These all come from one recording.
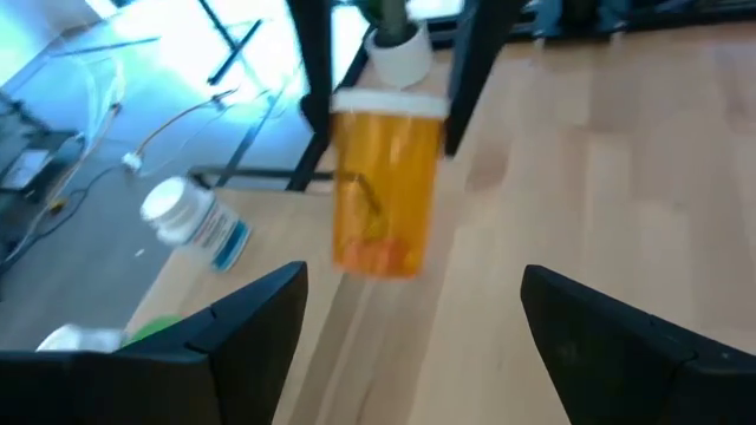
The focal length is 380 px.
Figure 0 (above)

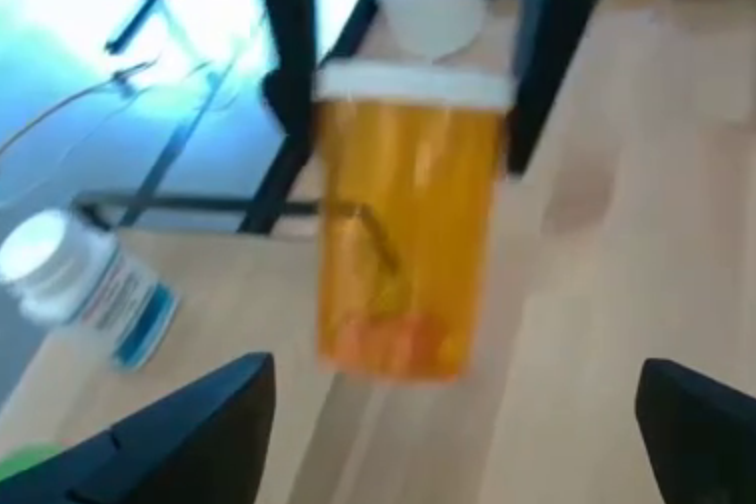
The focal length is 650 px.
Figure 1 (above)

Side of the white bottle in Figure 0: left.
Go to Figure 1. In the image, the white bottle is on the left.
